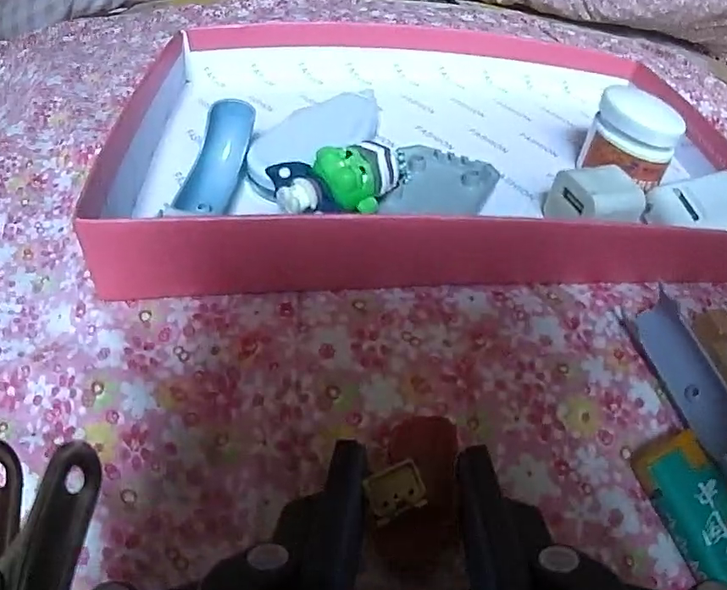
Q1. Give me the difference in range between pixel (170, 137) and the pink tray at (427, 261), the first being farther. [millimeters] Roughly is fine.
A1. 65

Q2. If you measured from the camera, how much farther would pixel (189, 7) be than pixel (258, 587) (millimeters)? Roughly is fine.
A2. 379

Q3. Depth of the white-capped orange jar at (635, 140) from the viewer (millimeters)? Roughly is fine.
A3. 191

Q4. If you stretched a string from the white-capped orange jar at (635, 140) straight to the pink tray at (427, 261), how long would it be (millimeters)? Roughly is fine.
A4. 116

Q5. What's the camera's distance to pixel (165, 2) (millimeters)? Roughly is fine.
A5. 618

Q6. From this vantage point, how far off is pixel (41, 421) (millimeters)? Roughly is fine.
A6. 121

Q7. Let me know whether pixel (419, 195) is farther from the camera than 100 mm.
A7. Yes.

